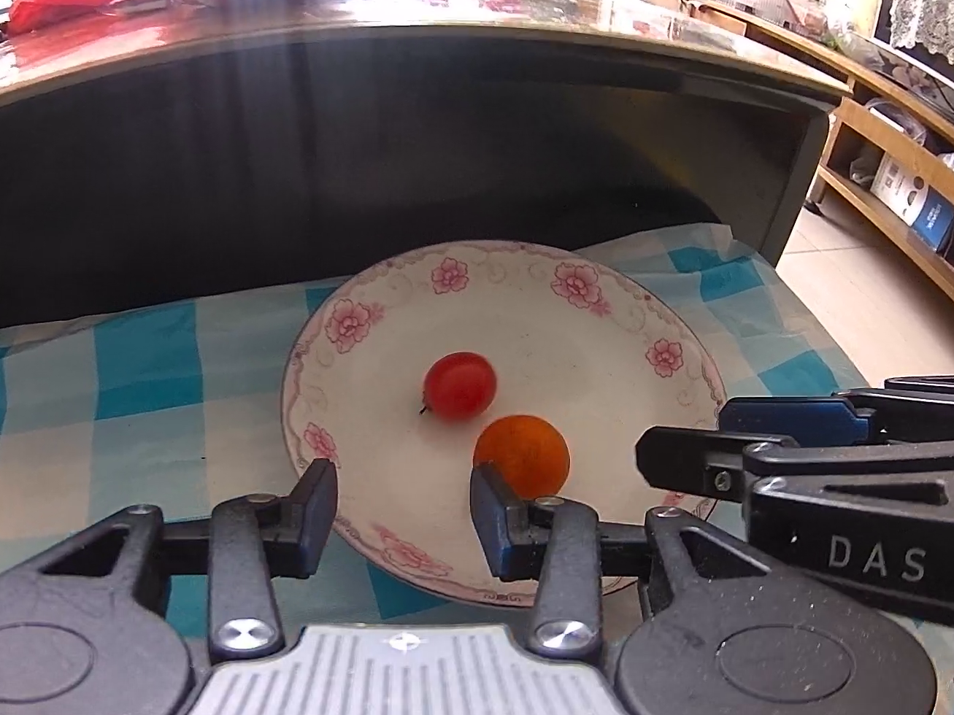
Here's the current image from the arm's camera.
distance from the red tomato located at column 461, row 386 to the small orange located at column 523, row 455?
=> 1.8 inches
Before I pick it up, is the red tomato wider than 2 inches? (Y/N)
=> N
Tell which is farther away: the red tomato or the small orange.
=> the red tomato
